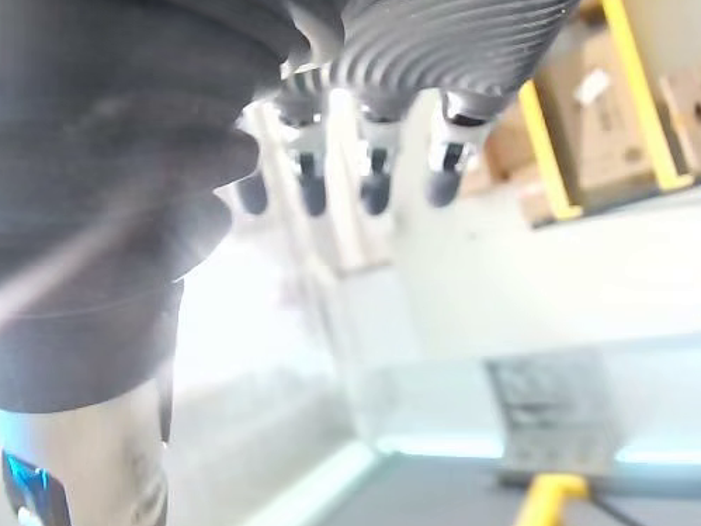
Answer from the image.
The spot at (138, 308) is how far from the camera?
Answer: 7.4 cm
What depth does the camera see the spot at (31, 273) at?
Answer: 5.9 cm
i need the depth for the spot at (399, 92)
Answer: 12.3 cm
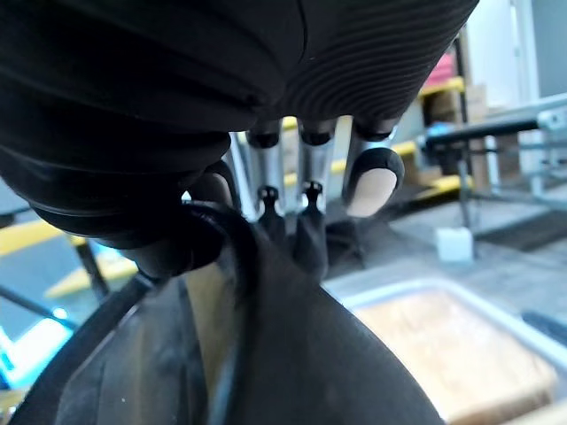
The spot at (102, 235) is how far from the camera?
Answer: 6.5 cm
What depth does the camera see the spot at (215, 296) at?
Answer: 7.4 cm
i need the depth for the spot at (287, 66)
Answer: 6.2 cm
